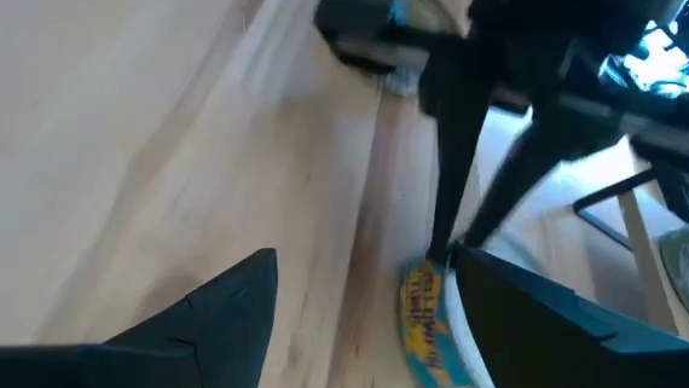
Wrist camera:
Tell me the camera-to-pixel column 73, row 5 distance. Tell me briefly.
It's about 16.0 cm away.

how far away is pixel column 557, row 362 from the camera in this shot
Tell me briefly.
Estimated at 6.7 cm.

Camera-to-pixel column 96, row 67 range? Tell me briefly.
Close to 15.4 cm.

